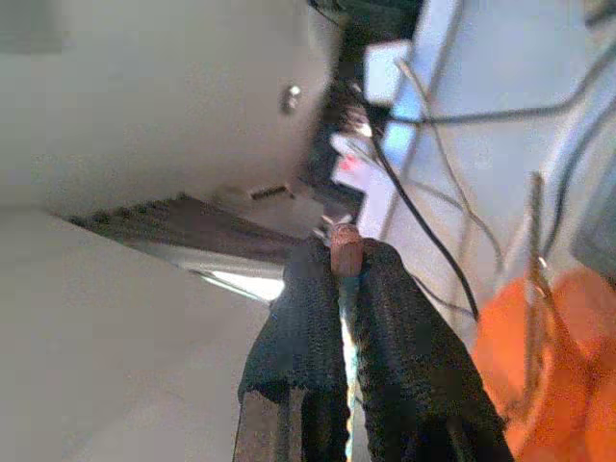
distance from camera to the thin brown chopstick located at (344,253)? (Unit: meters)
~0.086 metres
What distance is the surface at (429,360) from the camera at? (Unit: meters)
~0.062 metres
The surface at (531,442) vs the surface at (603,66): is the first one nearer the camera?
yes
